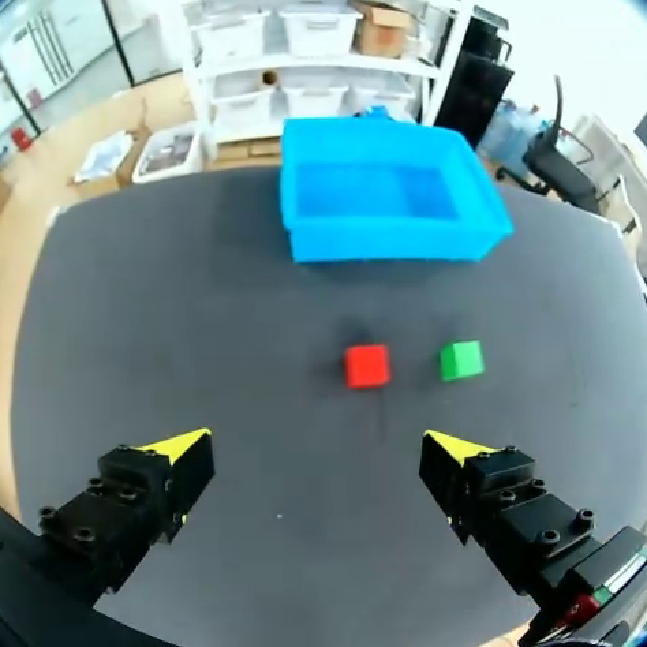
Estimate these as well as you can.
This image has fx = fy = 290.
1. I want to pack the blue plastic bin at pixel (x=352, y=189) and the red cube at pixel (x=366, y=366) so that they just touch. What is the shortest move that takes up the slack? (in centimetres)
9.0 cm
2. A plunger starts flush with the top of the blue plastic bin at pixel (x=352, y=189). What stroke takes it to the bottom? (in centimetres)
6.9 cm
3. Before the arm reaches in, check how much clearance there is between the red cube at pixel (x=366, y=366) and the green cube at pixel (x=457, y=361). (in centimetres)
5.0 cm
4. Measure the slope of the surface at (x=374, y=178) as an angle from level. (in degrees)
2 degrees
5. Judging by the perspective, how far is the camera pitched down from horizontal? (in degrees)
72 degrees
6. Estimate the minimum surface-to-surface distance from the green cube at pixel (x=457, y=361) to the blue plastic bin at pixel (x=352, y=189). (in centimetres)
9.4 cm
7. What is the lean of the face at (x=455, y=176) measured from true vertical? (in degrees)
3 degrees
